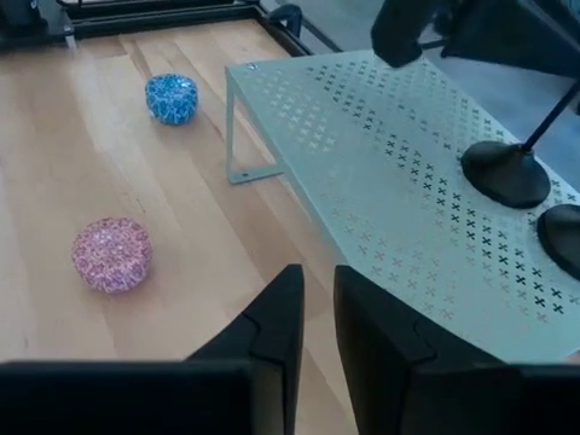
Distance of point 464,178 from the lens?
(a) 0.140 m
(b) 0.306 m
b

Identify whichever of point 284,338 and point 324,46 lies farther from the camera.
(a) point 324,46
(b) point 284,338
a

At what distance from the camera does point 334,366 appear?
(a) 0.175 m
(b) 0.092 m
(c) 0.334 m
c

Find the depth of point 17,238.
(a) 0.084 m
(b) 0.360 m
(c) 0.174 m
b

